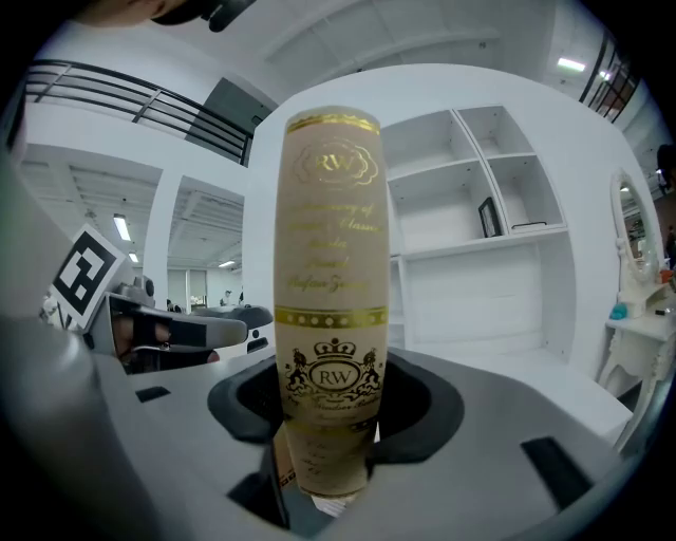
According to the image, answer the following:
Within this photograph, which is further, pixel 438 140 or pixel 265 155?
pixel 265 155

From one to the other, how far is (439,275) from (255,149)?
266.6cm

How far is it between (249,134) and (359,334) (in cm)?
325.7

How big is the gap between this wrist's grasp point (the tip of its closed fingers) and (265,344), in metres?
1.012

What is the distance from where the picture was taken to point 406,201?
2.570 ft

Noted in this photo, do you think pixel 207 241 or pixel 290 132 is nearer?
pixel 290 132

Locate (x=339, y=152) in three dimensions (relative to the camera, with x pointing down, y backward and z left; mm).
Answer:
(-57, -68, -1)

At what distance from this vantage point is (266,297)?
132.4cm

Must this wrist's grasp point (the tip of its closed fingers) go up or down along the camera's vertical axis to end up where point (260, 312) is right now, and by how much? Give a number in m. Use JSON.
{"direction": "down", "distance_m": 0.227}

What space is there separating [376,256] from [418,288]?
780 mm

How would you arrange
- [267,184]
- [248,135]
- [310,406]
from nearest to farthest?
1. [310,406]
2. [267,184]
3. [248,135]

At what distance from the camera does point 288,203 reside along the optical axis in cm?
7.2

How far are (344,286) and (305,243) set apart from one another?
2.5cm

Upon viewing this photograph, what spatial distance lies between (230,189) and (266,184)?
55.1 cm

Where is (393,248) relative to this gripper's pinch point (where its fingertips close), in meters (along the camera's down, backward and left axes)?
(-0.126, -0.466, -0.212)

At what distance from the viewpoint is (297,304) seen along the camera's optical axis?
0.068 metres

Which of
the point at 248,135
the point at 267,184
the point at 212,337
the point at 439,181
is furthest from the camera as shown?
the point at 248,135

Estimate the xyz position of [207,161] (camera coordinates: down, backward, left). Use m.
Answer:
(-1.251, -1.332, 1.520)

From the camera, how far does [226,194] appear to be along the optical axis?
5.445 feet

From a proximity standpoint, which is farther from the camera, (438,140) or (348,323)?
(438,140)

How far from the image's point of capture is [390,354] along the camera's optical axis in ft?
0.280

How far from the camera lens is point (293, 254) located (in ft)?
0.227

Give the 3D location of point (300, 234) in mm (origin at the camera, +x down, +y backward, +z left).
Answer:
(-15, -68, 17)

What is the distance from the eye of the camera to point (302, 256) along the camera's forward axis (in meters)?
0.068

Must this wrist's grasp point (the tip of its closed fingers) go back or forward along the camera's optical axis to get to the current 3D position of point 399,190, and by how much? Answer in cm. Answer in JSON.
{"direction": "forward", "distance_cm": 57.0}

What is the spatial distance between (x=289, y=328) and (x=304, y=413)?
1.91 inches

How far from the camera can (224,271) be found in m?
4.350
